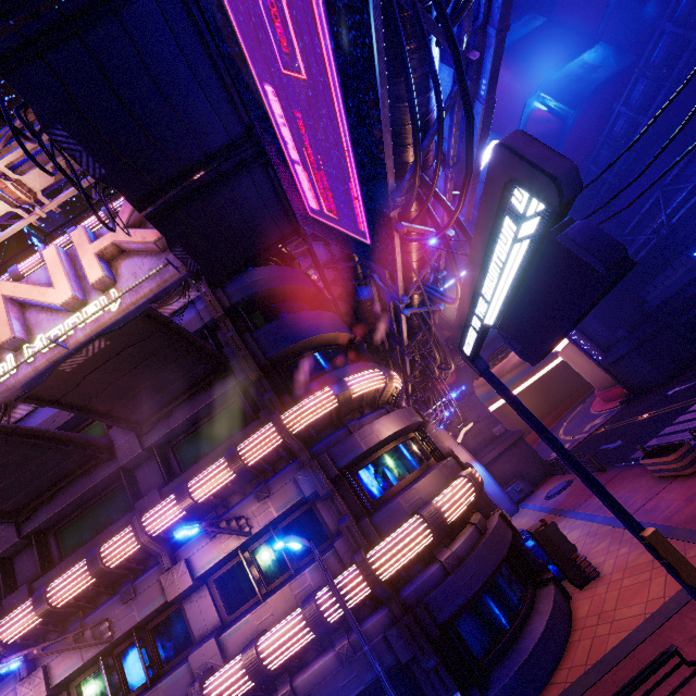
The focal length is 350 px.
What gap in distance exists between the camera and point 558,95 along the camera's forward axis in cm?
3153

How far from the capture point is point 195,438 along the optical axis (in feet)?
42.4

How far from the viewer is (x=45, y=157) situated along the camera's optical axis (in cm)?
1492

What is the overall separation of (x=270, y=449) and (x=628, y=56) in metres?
45.3

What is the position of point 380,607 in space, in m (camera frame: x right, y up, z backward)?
(0.87, -7.07, -9.48)

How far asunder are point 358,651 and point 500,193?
1110cm

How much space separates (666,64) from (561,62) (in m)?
13.4

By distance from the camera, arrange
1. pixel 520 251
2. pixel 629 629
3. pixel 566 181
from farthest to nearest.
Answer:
pixel 629 629 > pixel 520 251 > pixel 566 181

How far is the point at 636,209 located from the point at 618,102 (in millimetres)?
9393

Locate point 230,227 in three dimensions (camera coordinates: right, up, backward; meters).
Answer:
(-4.20, 4.28, -12.39)

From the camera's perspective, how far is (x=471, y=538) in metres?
10.6

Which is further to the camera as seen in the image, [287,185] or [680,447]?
[680,447]

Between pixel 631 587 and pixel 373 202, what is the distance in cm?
1249

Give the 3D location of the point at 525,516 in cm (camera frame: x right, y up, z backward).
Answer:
(1150, -1086, -2250)

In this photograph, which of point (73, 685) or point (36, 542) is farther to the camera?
point (36, 542)

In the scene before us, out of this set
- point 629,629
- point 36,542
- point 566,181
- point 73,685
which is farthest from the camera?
point 36,542

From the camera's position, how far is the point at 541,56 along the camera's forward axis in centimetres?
3303

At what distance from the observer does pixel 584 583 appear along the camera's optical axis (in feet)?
36.2

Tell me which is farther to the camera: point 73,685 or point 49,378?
point 73,685

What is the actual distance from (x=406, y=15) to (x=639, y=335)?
3531cm

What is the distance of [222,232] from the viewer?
12.4m

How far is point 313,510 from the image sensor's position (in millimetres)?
11250

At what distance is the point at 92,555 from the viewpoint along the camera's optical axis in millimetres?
10398
